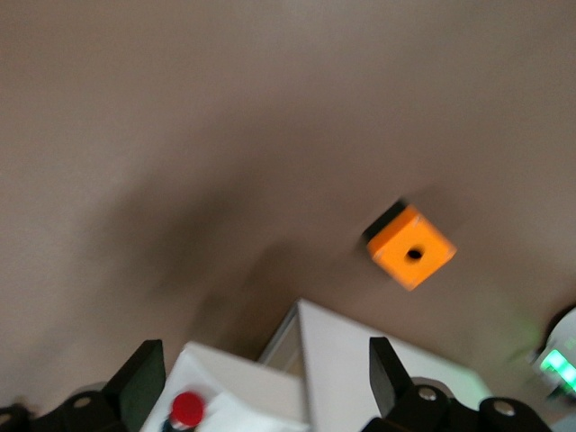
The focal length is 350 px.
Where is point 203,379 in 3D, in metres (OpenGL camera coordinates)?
(-0.094, -0.177, -0.379)

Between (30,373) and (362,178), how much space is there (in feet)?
2.073

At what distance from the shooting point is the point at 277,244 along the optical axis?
49.5 centimetres

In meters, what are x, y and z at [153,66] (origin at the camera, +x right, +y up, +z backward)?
(-0.156, 0.173, -0.395)

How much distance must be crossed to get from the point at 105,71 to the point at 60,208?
0.638 feet

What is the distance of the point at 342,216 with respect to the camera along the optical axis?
18.93 inches

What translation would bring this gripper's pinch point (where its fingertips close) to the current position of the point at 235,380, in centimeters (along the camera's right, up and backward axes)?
(-4.5, -10.6, -18.9)

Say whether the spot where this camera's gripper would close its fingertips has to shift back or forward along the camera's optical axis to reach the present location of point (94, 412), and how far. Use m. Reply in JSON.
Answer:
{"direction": "back", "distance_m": 0.065}

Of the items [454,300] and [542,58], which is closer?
[542,58]

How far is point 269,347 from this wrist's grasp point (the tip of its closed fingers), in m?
0.421

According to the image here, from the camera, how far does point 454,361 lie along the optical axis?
60.1cm

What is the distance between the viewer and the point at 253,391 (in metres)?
0.351

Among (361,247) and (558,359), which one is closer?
(361,247)

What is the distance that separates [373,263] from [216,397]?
0.275 metres

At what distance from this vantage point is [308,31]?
0.386 metres

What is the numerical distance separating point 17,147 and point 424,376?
2.090ft

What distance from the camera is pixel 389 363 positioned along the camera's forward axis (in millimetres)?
124

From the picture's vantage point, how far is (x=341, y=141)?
17.26 inches

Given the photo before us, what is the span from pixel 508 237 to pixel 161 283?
1.685 feet

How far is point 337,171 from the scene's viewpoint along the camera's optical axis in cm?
45.4

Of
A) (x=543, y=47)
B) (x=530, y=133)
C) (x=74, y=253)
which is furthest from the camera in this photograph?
(x=74, y=253)

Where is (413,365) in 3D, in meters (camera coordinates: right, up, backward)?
(0.188, -0.226, -0.527)

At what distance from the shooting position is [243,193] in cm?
46.3

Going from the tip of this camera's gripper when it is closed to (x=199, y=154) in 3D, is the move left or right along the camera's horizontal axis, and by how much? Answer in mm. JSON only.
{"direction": "left", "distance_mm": 104}

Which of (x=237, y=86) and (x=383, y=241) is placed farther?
(x=383, y=241)

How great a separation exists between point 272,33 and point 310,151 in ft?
0.465

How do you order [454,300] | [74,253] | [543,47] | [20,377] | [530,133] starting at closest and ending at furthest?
[543,47] → [530,133] → [74,253] → [454,300] → [20,377]
